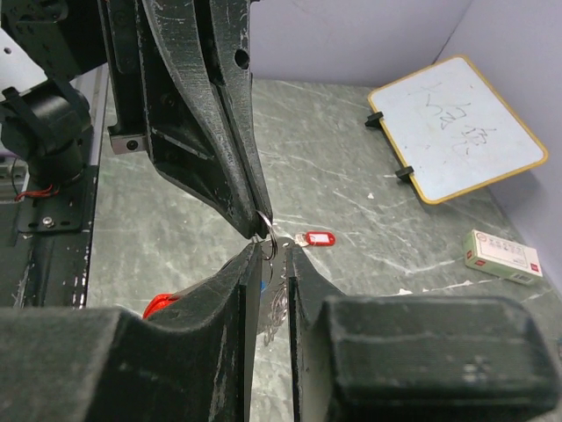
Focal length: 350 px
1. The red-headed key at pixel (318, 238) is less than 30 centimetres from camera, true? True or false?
false
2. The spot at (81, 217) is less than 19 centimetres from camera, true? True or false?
false
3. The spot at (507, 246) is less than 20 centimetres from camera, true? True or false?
false
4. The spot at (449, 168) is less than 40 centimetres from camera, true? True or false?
false
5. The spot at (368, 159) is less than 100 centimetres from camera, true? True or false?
true
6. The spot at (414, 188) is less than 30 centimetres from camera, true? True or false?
false
